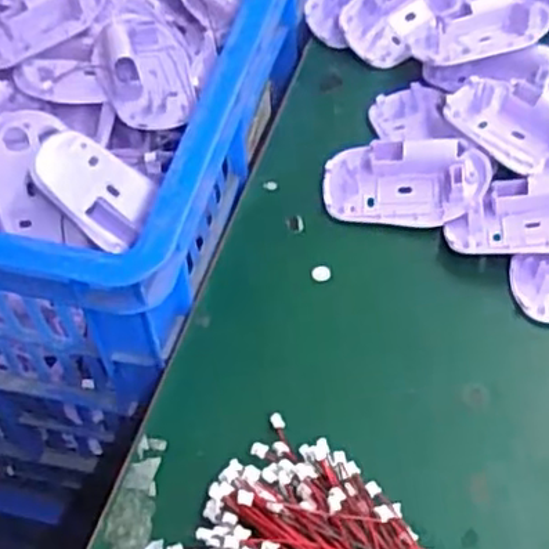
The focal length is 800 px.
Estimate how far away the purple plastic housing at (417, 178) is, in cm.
48.2
